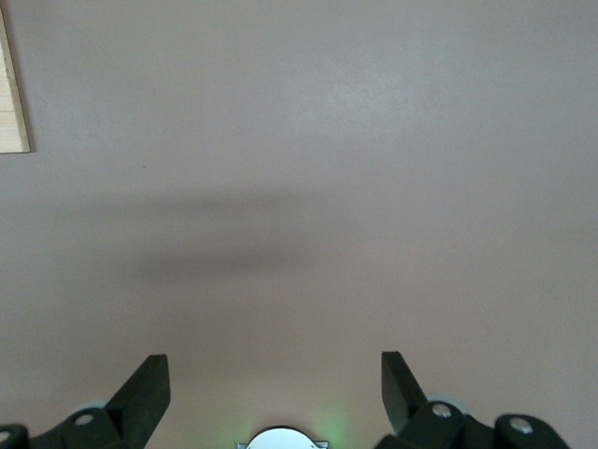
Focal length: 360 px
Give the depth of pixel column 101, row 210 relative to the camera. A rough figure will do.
0.61 m

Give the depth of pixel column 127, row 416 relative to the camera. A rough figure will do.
0.11 m

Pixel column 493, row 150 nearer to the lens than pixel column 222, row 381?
Yes

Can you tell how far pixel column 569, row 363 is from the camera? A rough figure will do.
0.67 m

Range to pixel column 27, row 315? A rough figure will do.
0.66 m

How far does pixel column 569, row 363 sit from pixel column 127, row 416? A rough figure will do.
0.80 m

